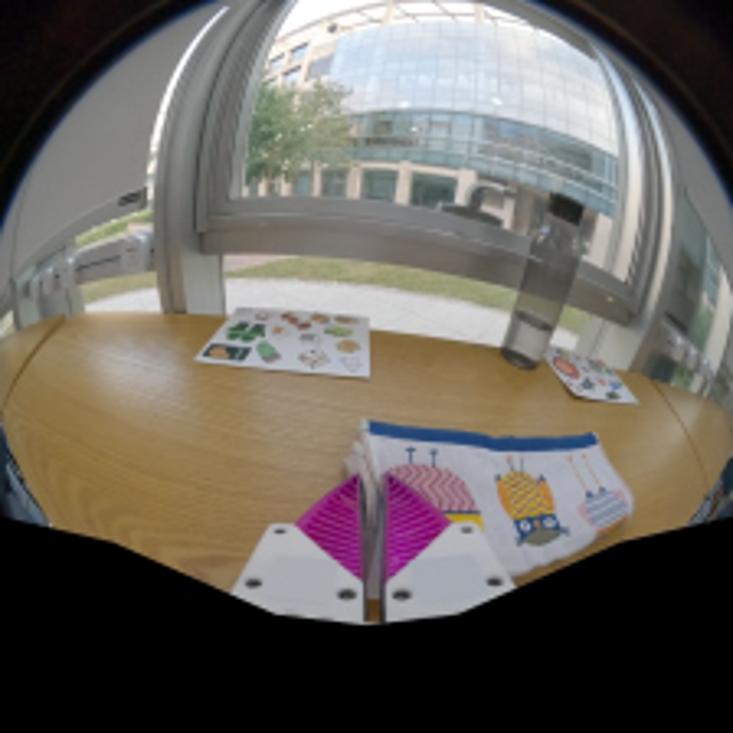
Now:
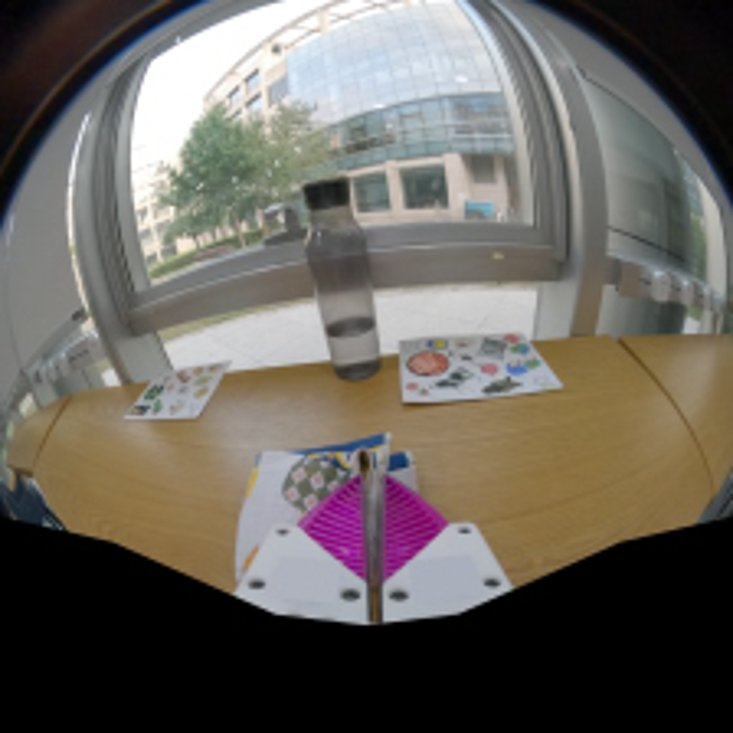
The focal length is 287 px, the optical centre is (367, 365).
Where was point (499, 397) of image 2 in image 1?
[615, 402]
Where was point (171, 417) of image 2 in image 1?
[313, 370]
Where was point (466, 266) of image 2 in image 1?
[588, 297]
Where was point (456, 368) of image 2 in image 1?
[584, 376]
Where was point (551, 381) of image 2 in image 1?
[632, 398]
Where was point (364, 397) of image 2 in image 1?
[543, 386]
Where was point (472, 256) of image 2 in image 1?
[594, 292]
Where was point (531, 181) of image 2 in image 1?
[632, 250]
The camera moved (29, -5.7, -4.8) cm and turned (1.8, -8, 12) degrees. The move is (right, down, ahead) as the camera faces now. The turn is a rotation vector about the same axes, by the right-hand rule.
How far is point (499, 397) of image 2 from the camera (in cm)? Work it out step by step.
Match in image 1: (615, 402)
Lens distortion: too large to triangulate
Depth by eye ≈ 31.1 cm
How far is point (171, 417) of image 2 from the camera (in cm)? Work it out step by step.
Match in image 1: (313, 370)
Lens distortion: too large to triangulate
Depth by eye ≈ 36.4 cm
